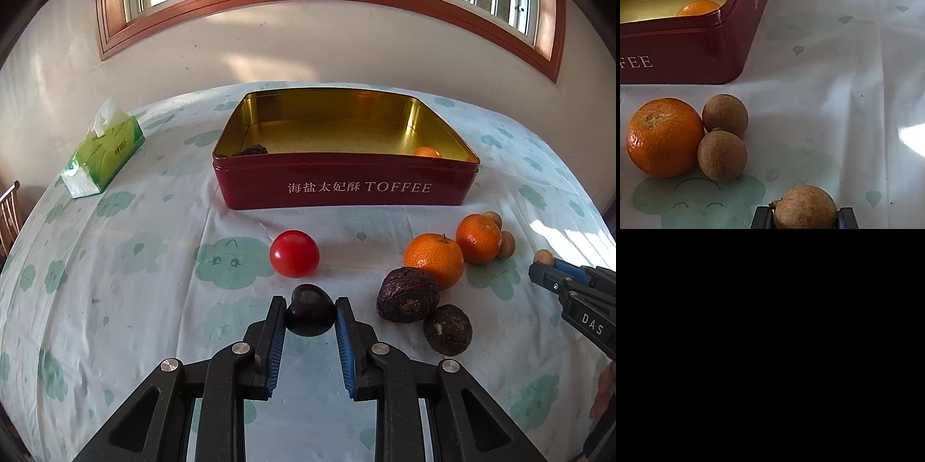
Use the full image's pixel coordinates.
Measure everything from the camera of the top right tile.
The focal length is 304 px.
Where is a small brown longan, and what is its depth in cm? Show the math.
Pixel: (803, 214)
Edges: (773, 219), (837, 211)
Apparent span = sqrt((837 - 773)**2 + (219 - 211)**2) = 64 px
Actual span ~ 2.4 cm
Distance from the camera = focal length * actual span / apparent span = 304 * 2.4 / 64 = 11.4 cm
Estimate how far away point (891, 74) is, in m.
0.186
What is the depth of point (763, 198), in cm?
14.2
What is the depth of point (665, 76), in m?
0.182
